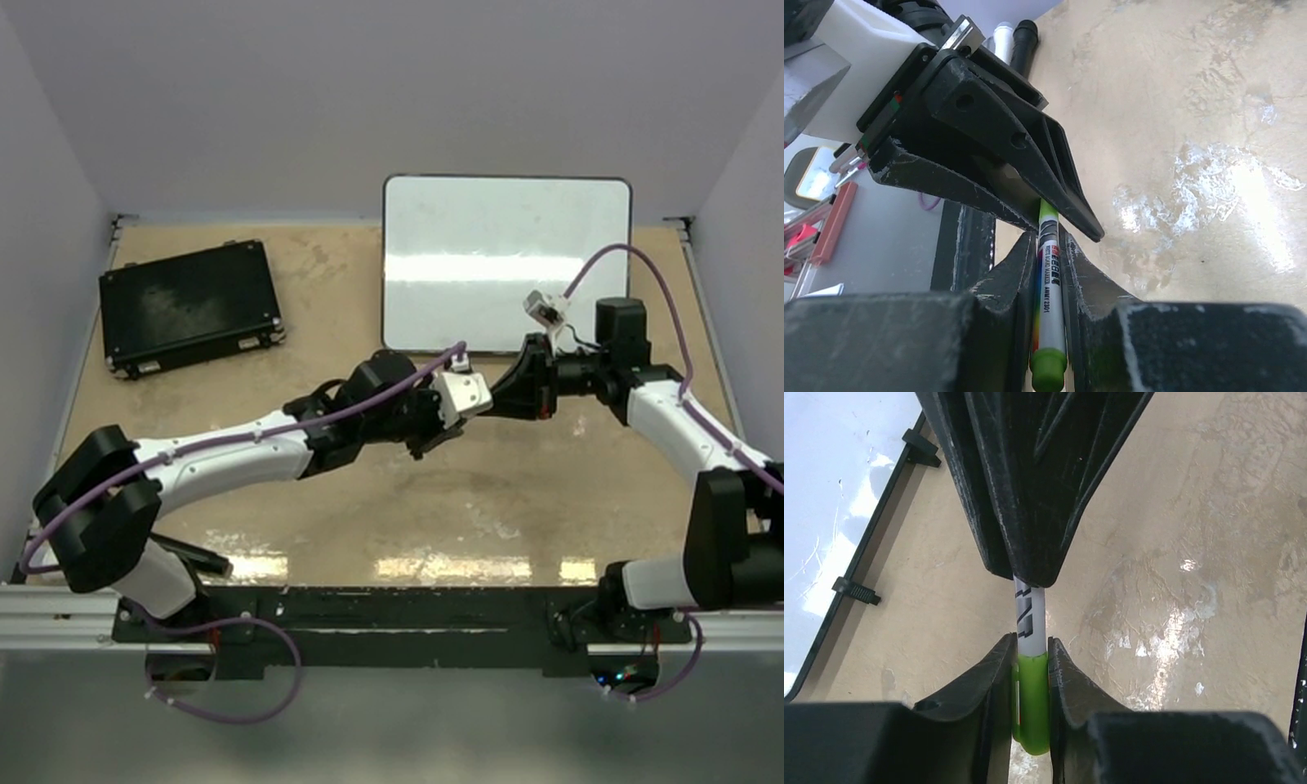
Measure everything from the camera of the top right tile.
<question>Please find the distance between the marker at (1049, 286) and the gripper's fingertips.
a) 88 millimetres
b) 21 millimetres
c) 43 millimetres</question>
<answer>c</answer>
